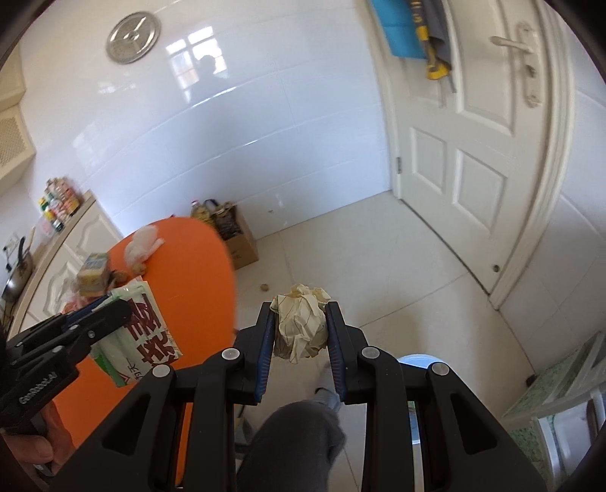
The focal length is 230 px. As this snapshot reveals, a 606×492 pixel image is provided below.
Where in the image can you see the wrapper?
[140, 337]

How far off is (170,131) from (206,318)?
43.98 inches

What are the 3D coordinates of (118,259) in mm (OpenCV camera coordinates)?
(-407, 25, 416)

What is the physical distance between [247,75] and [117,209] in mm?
1075

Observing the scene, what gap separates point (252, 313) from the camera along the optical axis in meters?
1.108

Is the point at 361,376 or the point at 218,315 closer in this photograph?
the point at 361,376

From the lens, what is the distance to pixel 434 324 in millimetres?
811

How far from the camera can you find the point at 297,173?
50.56 inches

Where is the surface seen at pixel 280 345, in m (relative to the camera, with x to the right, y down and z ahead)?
(-0.008, 0.047, 0.105)

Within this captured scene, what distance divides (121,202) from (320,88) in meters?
1.297

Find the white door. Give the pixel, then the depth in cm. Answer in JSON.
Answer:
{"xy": [474, 150], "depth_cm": 62.0}

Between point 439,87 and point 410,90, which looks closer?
point 439,87

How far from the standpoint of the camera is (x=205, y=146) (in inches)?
41.56

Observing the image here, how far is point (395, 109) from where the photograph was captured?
0.986 meters

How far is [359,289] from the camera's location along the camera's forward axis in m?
1.045

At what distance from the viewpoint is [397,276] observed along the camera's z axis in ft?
3.390

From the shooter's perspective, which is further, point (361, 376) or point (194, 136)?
point (194, 136)

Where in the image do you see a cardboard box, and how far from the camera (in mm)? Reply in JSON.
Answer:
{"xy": [239, 245], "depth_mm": 1241}

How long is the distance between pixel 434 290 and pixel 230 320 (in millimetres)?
983

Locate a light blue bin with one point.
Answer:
(416, 363)

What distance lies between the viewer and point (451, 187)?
862mm
